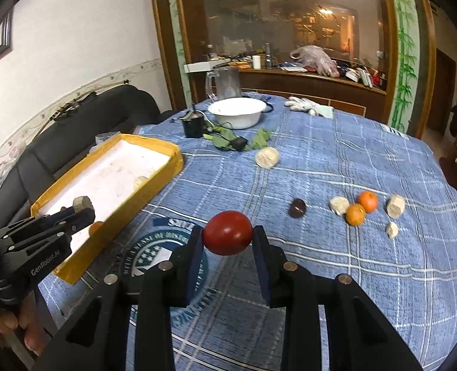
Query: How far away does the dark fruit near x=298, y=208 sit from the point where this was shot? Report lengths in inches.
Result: 9 inches
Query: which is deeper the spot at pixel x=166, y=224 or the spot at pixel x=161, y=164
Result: the spot at pixel x=161, y=164
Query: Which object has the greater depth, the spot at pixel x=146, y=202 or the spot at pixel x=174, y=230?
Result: the spot at pixel x=146, y=202
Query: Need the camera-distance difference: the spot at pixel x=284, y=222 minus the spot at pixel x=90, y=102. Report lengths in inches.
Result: -23 inches
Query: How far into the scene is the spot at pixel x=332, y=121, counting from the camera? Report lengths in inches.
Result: 18 inches
